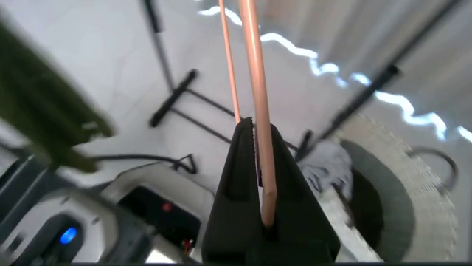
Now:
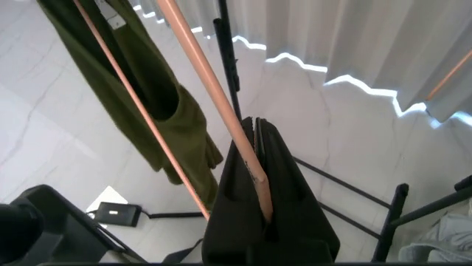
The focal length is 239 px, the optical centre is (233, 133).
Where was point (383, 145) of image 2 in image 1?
[298, 99]
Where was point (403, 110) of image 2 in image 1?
[319, 70]
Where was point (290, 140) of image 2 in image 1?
[219, 91]
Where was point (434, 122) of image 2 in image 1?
[340, 80]
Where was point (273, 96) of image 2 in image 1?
[206, 48]
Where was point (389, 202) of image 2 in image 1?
[297, 145]
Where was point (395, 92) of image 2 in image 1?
[314, 54]
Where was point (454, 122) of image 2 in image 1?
[355, 82]
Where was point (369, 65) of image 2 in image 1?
[294, 25]
